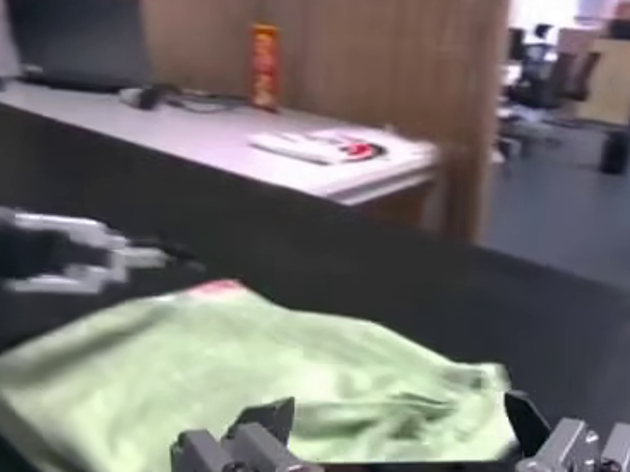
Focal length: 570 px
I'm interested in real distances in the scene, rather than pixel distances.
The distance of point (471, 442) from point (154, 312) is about 25 cm.
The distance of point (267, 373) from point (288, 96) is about 147 cm.
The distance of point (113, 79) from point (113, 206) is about 103 cm.
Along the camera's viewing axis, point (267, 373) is 37 cm out.
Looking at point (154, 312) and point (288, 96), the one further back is point (288, 96).
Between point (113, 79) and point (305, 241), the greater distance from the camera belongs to point (113, 79).
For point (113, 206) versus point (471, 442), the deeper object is point (113, 206).
